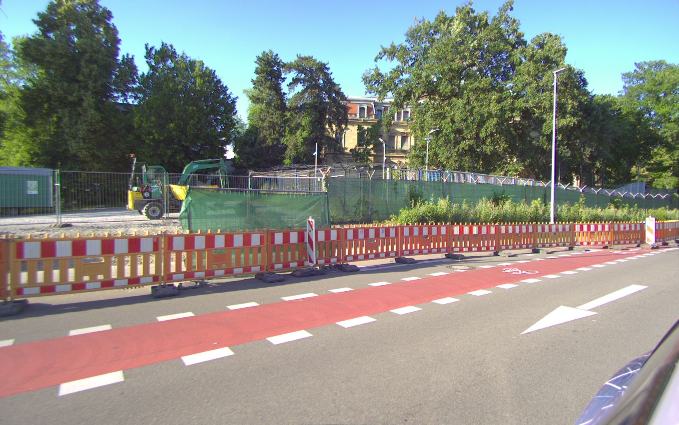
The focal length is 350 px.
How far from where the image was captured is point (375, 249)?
12323 mm

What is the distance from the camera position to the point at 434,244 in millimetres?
13882

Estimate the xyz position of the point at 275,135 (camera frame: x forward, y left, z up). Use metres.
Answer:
(48.13, 8.19, 9.56)

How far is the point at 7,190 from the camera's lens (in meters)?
21.8

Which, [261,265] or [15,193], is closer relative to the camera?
[261,265]

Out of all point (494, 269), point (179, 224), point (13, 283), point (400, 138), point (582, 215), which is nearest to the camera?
point (13, 283)

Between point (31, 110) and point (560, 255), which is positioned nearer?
point (560, 255)

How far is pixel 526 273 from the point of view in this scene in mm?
8334

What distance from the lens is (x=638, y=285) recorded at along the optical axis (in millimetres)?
7036

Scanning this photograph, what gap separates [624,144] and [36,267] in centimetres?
5699

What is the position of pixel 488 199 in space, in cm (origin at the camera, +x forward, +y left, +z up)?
(2083, -913, 49)

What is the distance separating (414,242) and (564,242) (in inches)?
234

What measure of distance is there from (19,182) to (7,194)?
92 cm

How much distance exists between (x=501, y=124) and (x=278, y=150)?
36.7 metres

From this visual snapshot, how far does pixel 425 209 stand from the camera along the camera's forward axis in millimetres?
15404

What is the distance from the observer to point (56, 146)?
2786 centimetres

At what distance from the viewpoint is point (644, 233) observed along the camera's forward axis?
614 inches

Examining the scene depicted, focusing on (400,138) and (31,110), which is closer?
(31,110)

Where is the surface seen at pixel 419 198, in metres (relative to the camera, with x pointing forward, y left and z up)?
(17.91, -4.31, 0.49)

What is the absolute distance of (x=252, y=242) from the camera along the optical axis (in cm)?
775

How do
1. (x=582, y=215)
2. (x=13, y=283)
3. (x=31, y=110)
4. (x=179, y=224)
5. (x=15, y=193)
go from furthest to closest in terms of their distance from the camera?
(x=31, y=110) → (x=15, y=193) → (x=582, y=215) → (x=179, y=224) → (x=13, y=283)

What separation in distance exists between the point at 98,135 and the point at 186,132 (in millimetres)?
6865

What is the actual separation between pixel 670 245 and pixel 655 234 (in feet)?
2.27
